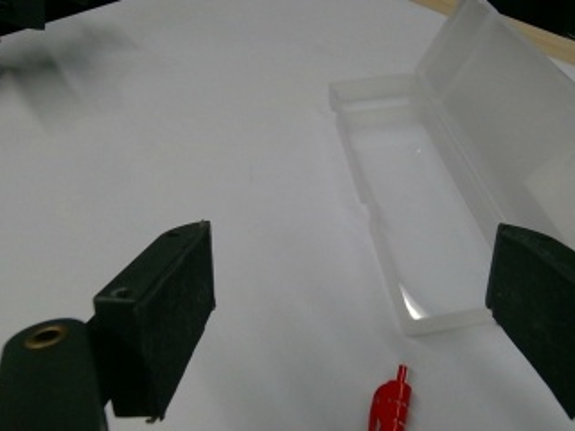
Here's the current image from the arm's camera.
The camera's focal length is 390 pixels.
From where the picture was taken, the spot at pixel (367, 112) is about 0.320 m away.
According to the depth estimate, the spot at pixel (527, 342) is 0.081 m from the camera.
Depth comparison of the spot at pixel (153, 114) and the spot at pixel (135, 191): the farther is the spot at pixel (153, 114).
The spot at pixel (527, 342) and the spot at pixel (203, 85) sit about 0.346 m from each other.
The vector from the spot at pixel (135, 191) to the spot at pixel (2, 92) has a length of 0.213 m.
